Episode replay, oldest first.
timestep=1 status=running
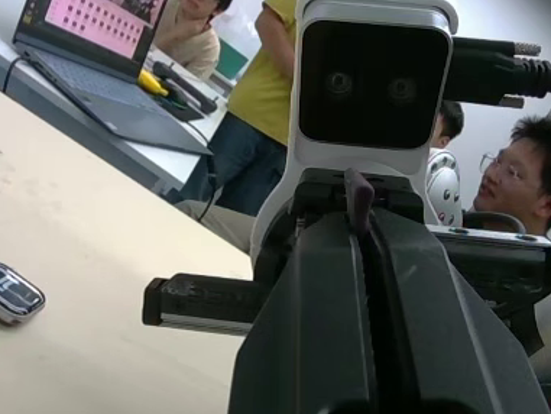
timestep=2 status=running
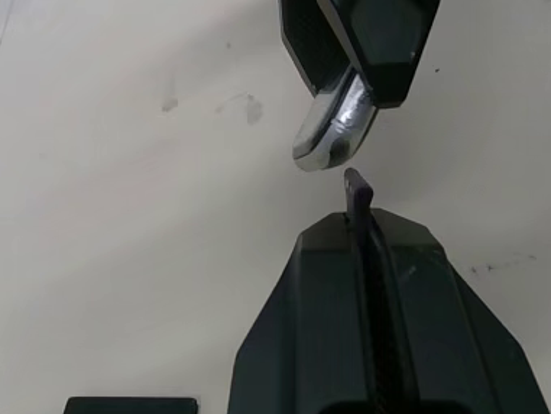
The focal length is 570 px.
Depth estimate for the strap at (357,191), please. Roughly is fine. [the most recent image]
9 cm
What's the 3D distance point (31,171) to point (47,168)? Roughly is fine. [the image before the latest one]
3 cm
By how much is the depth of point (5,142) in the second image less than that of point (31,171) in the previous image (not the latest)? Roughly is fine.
15 cm
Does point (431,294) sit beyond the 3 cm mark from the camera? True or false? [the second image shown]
true
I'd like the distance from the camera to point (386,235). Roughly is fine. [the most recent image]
8 cm
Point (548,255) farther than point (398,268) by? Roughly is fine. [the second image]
9 cm
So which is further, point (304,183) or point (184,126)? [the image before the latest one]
point (184,126)
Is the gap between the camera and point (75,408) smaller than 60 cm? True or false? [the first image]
true
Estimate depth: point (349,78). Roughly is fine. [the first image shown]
16 cm
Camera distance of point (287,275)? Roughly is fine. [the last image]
8 cm
